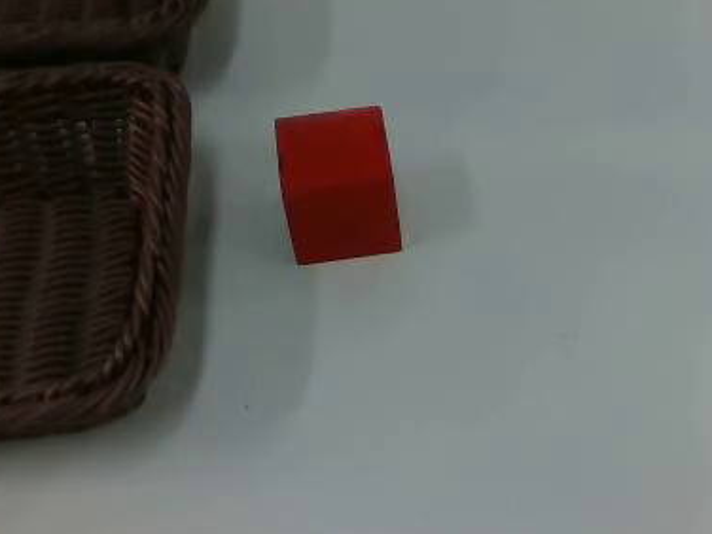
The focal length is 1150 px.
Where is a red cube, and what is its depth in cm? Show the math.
Location: (338, 182)
Endpoints: (328, 113), (348, 257)
Span in pixels = sqrt((348 - 328)^2 + (257 - 113)^2) = 145 px
Actual span: about 6.5 cm
Distance from the camera = focal length * actual span / span in pixels = 1150 * 6.5 / 145 = 51.6 cm
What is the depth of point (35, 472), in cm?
46.6
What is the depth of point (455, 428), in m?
0.466
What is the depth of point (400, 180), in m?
0.561
